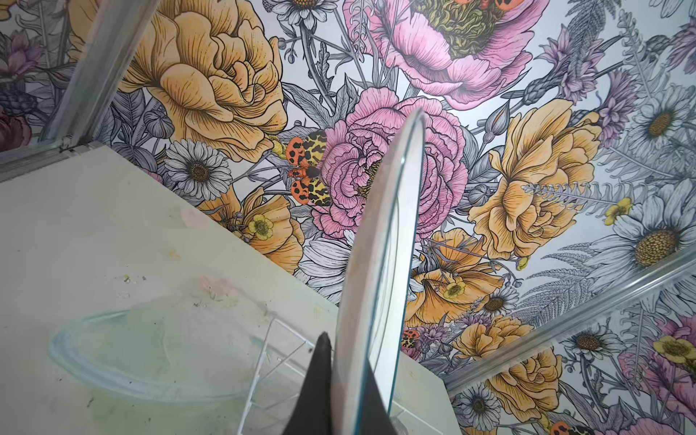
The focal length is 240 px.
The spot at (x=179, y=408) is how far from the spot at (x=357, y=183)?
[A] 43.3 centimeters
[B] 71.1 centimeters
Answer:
[A]
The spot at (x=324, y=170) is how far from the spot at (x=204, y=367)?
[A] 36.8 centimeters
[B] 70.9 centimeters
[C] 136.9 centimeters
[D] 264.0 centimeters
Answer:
[A]
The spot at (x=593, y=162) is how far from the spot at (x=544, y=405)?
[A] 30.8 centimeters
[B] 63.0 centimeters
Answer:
[B]
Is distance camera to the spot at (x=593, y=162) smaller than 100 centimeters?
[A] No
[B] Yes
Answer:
[B]
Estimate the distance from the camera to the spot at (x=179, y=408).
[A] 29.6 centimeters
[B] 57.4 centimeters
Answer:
[A]
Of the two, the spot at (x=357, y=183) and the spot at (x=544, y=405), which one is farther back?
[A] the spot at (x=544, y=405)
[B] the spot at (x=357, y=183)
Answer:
[A]
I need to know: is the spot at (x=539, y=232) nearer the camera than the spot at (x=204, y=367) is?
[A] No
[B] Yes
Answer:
[A]
